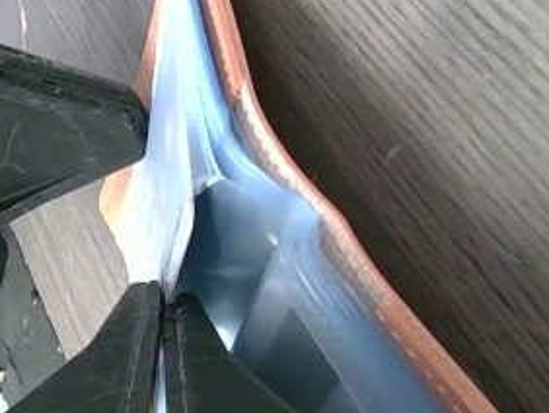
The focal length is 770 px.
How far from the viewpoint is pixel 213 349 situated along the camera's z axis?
0.352 ft

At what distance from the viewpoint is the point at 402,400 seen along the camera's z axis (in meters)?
0.12

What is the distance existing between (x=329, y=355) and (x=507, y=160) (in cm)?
4.2

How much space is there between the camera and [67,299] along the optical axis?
28.2cm

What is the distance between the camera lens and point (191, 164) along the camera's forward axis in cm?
13.5

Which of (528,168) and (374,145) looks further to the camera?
(374,145)

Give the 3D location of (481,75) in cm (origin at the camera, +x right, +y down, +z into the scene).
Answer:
(2.9, -1.8, 11.1)

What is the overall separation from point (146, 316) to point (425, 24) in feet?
0.20

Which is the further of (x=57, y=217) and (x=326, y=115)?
(x=57, y=217)

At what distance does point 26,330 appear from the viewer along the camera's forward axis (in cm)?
33.4

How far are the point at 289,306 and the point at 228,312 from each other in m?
0.02

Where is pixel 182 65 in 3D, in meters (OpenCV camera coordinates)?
(-0.017, -0.027, 0.143)

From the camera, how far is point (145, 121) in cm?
17.9

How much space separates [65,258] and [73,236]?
0.055 ft

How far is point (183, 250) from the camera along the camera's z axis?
0.14 metres

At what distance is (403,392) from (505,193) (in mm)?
33

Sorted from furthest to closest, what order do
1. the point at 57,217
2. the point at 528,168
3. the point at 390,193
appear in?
the point at 57,217 → the point at 390,193 → the point at 528,168

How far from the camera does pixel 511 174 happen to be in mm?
110

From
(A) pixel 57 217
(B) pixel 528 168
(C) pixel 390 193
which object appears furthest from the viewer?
(A) pixel 57 217

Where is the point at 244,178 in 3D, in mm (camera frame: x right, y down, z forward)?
(-5, -5, 131)

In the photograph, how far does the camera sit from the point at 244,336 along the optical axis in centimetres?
14.4

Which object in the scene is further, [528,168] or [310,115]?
[310,115]
